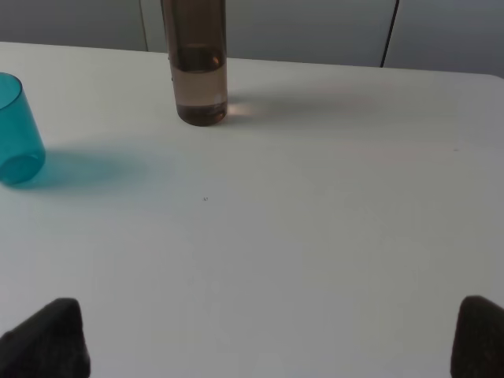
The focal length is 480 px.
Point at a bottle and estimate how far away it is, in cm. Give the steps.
Pixel: (194, 23)
Opposite edges: (170, 63), (225, 61)
Span in the image = sqrt((225 - 170)^2 + (63 - 61)^2) = 55 px
True span ≈ 6.1 cm
Distance = focal length * true span / span in the image = 480 * 6.1 / 55 = 53.2 cm
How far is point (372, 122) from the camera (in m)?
0.592
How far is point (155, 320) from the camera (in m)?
0.390
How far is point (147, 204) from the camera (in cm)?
47.8
